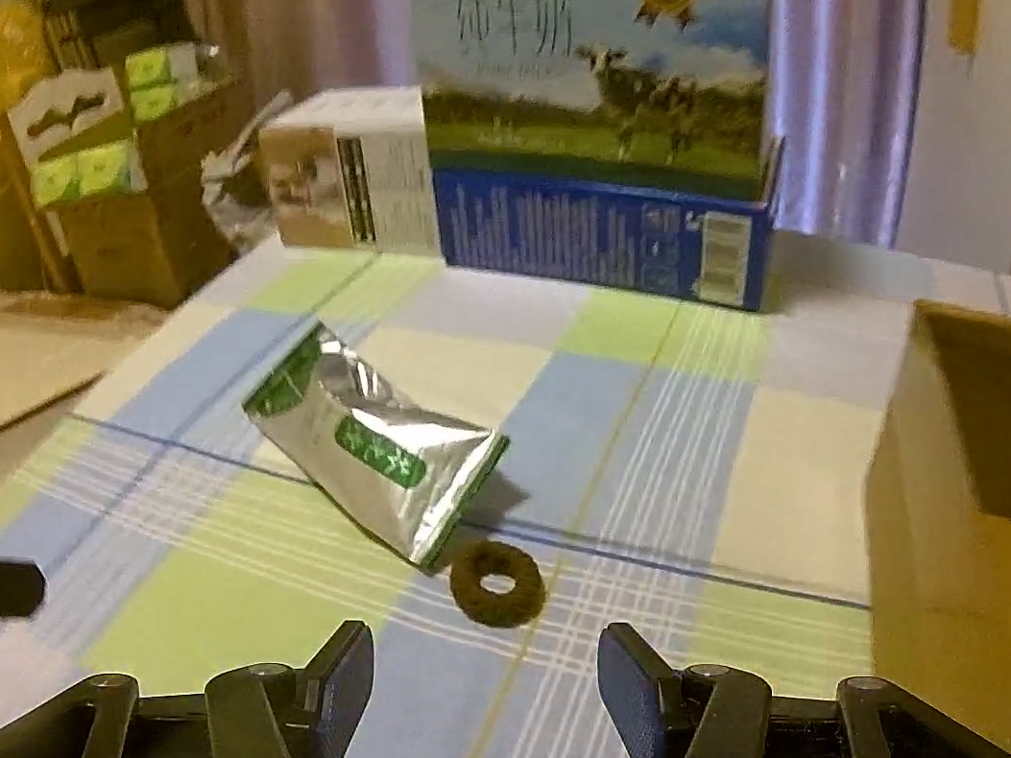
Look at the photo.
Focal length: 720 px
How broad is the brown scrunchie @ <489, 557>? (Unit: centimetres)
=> About 4.6 centimetres.
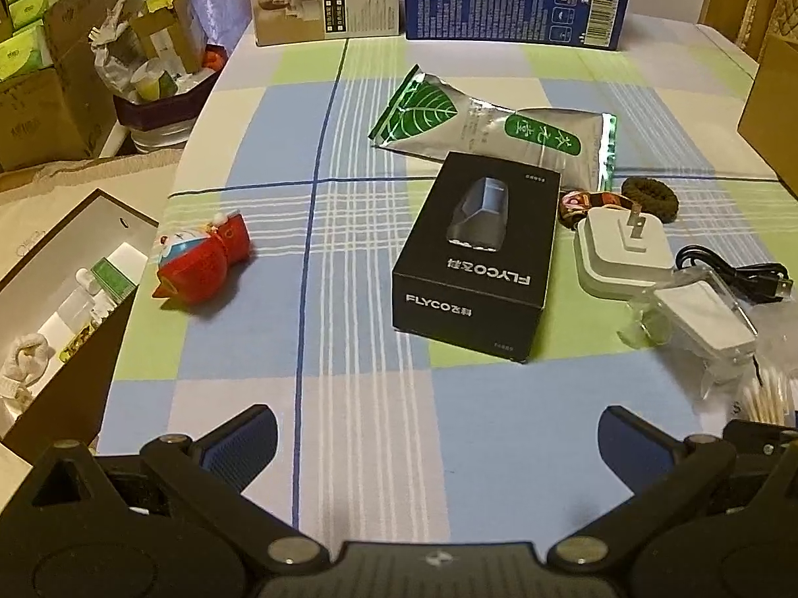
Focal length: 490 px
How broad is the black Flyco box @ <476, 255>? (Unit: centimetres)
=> About 7.7 centimetres.
